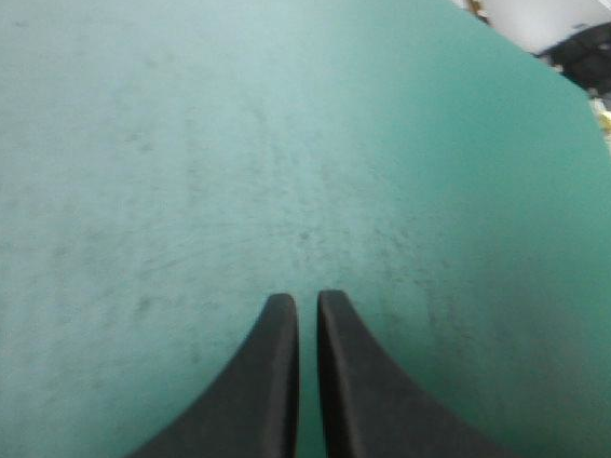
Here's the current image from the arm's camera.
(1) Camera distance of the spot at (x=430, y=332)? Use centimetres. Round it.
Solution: 37cm
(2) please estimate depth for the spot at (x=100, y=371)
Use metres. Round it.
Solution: 0.21m
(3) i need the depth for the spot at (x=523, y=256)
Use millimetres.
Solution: 518mm
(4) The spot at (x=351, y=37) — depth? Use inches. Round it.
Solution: 17in
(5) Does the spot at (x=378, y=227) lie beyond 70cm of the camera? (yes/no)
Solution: no
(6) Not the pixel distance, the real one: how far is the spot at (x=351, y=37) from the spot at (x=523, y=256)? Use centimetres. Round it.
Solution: 26cm
